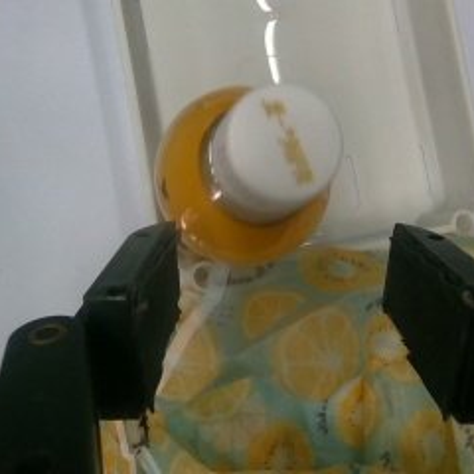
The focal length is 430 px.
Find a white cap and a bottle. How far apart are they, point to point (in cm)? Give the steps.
White cap: at (277, 141), depth ≈ 9.9 cm
Bottle: at (251, 147), depth ≈ 9.8 cm
Difference in the image plane ≈ 0.6 cm
Depth difference = 9.9 − 9.8 = 0.1 cm
Total distance = √(difference in the image plane² + depth difference²) = √(0.6² + 0.1²) = 0.6 cm
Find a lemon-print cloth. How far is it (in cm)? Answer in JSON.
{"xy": [295, 395], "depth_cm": 18.0}
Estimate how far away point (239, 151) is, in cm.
9.8
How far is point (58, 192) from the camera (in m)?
0.248
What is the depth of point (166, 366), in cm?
20.4
